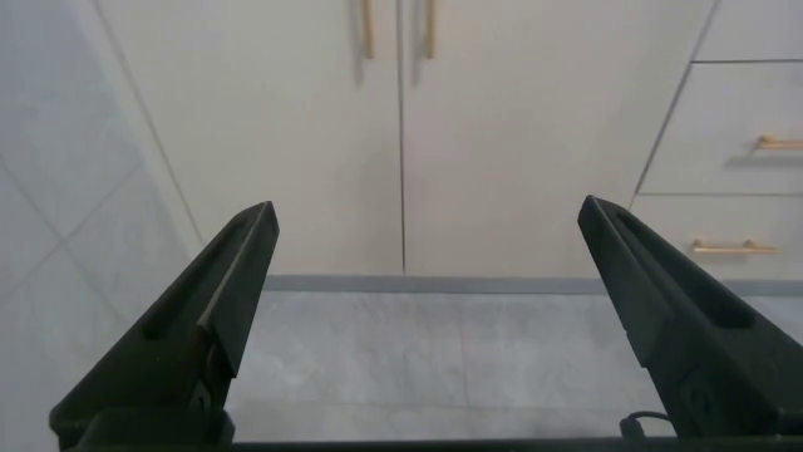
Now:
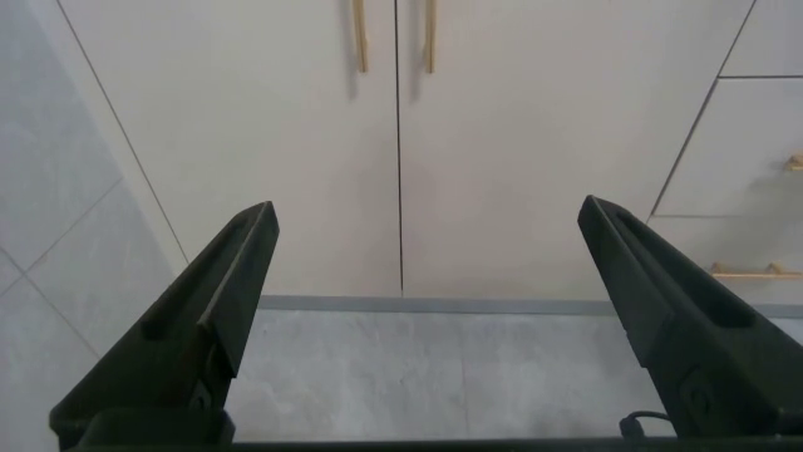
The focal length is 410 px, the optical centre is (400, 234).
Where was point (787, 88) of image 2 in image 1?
[754, 72]
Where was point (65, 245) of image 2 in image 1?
[95, 220]
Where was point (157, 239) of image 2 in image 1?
[174, 220]
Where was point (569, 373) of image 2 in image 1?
[562, 347]
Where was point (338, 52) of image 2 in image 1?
[346, 40]
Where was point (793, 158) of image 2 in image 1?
[762, 138]
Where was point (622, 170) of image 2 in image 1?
[608, 150]
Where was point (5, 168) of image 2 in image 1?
[45, 146]
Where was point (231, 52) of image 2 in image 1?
[248, 41]
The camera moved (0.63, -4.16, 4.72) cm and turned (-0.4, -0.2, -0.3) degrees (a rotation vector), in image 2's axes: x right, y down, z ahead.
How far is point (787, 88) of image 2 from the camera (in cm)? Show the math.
Match in image 1: (754, 72)
Lens distortion: too large to triangulate
Depth ≈ 50.6 cm
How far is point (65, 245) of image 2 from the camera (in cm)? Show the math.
Match in image 1: (95, 220)
Lens distortion: small
Corrected for the turn = (95, 220) rotated by (0.4, 0.2, 0.3) degrees = (97, 216)
Parallax in x = 97 - 65 = 32 px
Pixels from centre = 97 - 400 = -303 px
Depth = (focal length · move right - pixels from centre · move ahead) / parallax = (410 · 0.63 - (-303) · 4.72) / 32 = (258.3 - (-1430.16)) / 32 = 1688.46 / 32 = 52.8 cm
